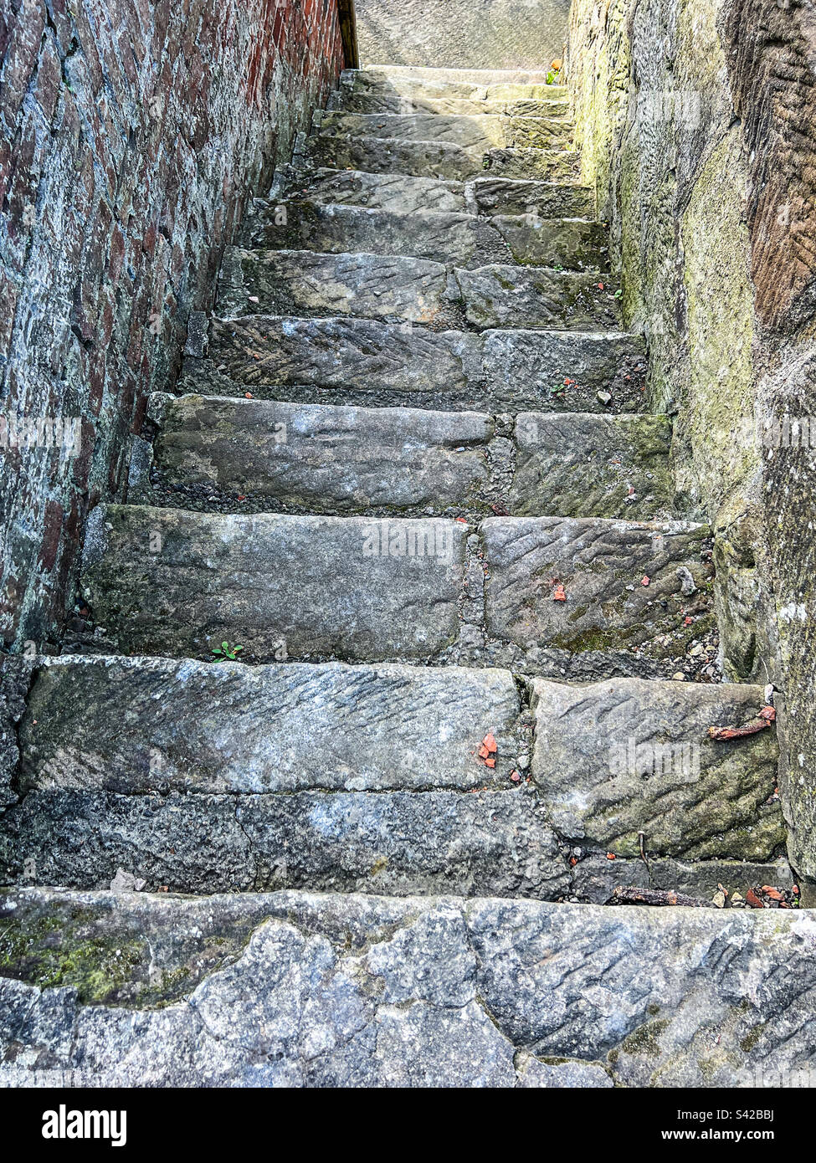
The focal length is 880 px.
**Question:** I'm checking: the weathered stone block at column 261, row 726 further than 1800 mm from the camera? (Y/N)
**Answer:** N

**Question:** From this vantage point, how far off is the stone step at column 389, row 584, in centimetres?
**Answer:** Around 145.4 cm.

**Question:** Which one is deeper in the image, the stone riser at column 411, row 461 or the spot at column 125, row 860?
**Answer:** I'd go with the stone riser at column 411, row 461.

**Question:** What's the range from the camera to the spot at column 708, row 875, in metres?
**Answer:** Depth: 1.178 m.

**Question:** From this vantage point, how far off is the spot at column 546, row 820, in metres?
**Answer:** Roughly 1.200 m.

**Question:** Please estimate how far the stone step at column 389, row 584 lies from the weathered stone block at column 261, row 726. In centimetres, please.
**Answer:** About 34.1 cm.

